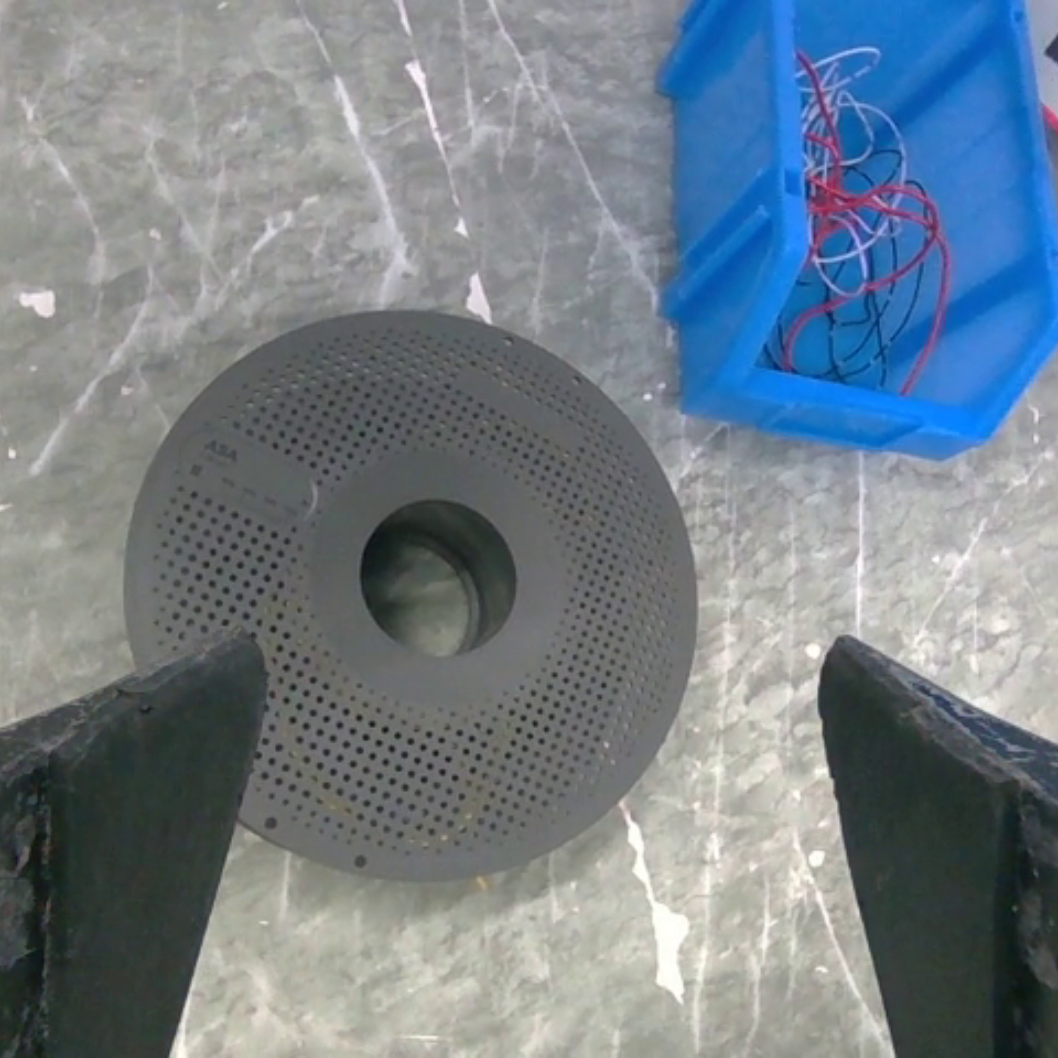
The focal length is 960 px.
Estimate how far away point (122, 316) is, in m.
0.375
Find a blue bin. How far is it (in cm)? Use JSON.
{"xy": [953, 76], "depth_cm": 50.8}
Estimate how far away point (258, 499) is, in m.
0.311
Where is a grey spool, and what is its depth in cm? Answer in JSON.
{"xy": [402, 450], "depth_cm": 33.4}
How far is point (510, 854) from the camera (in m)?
0.313
